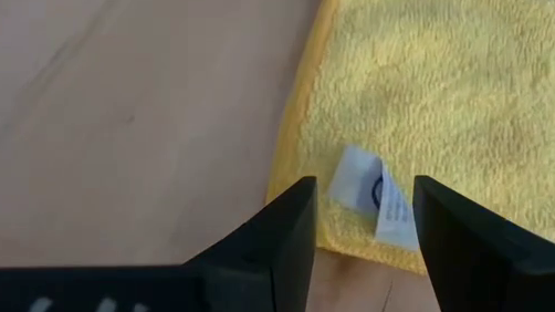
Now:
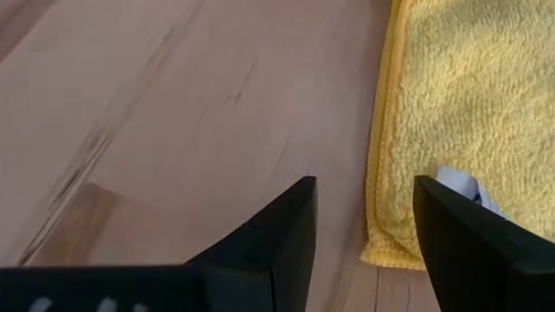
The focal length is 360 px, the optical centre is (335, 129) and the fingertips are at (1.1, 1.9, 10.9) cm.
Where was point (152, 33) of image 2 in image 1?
[38, 50]
